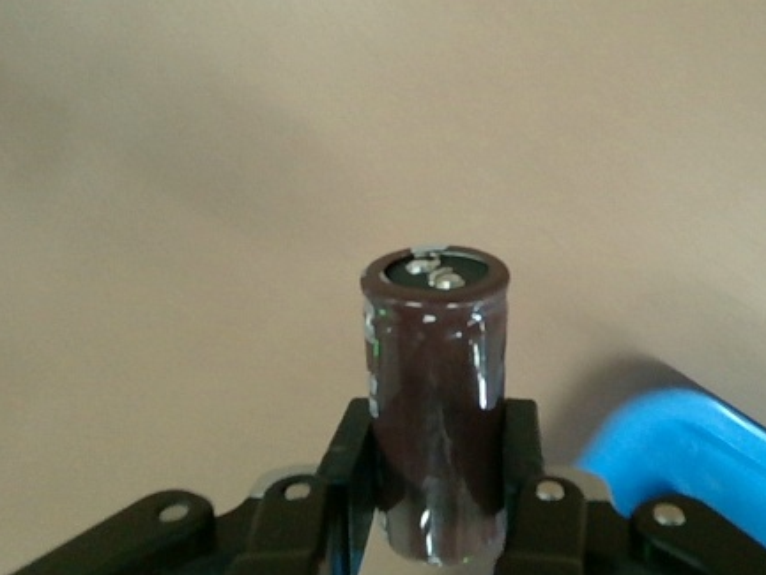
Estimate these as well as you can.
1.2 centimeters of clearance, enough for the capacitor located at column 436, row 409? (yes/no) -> no
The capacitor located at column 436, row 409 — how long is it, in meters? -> 0.069 meters
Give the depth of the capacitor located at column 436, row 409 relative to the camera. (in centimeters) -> 14.1 centimeters
